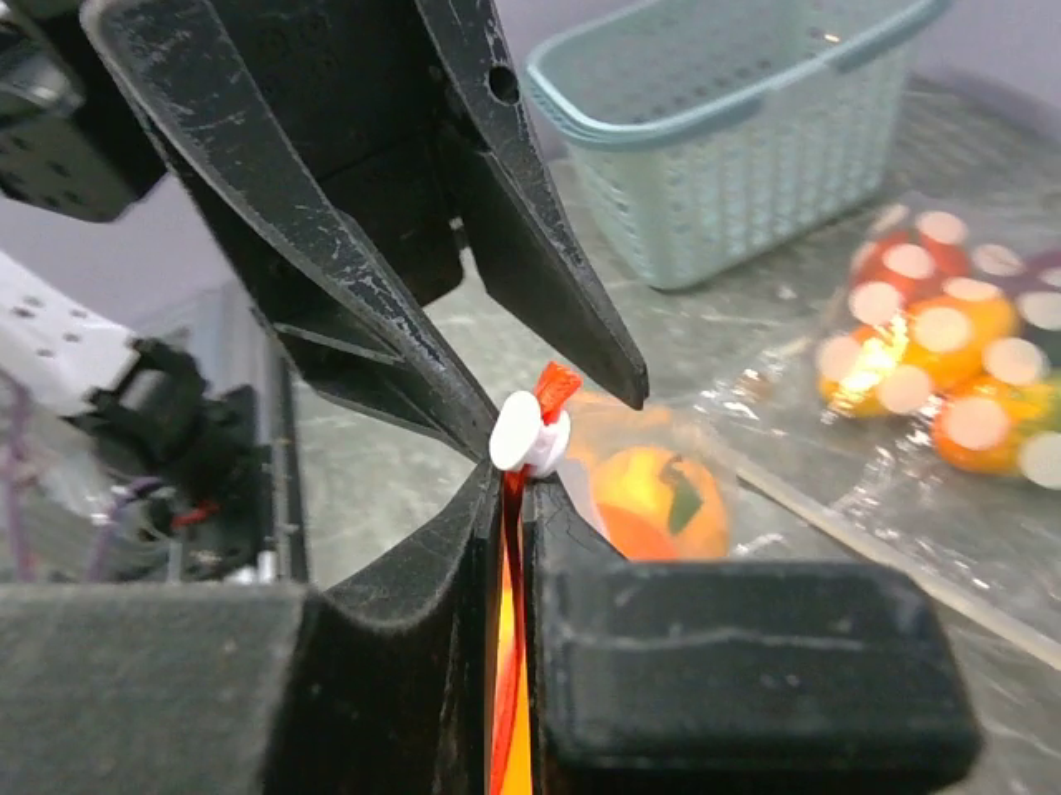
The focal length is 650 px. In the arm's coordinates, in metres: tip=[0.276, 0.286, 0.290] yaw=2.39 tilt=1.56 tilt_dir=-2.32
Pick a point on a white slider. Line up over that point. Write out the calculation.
White slider: pixel (529, 431)
Going straight down, the gripper lands at: (529, 466)
Offset right in the picture ≈ 0.007 m
Offset up in the picture ≈ -0.007 m, after correcting for the viewing angle (in raw pixels, the point is above the landing spot)
Picture right, in the arm's axes = (cos(yaw), sin(yaw)) = (cos(2.39), sin(2.39)) = (-0.731, 0.683)
Picture up, in the arm's axes = (-sin(yaw), cos(yaw)) = (-0.683, -0.731)
Move = offset right × picture right + offset up × picture up = 0.007 × (-0.731, 0.683) + (-0.007) × (-0.683, -0.731) = (0.000, 0.010) m
Goal = tip + move = (0.276, 0.286) + (0.000, 0.010) = (0.276, 0.296) m
Length of the move = √(0.000² + 0.010²) = 0.010 m
Already lined up (within 0.02 m)? 0.010 < 0.02, so yes
